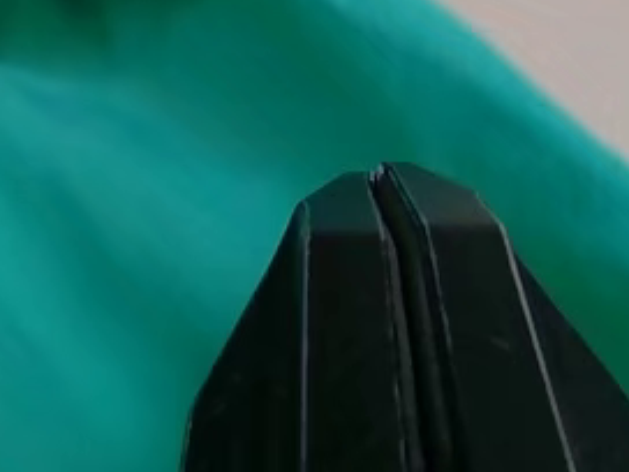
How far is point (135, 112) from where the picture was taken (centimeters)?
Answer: 18.2 centimeters.
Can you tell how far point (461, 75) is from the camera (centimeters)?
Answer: 13.9 centimeters.
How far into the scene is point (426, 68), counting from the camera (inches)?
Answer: 5.7 inches.
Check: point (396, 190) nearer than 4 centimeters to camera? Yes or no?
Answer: No.
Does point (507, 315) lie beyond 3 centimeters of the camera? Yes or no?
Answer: Yes.
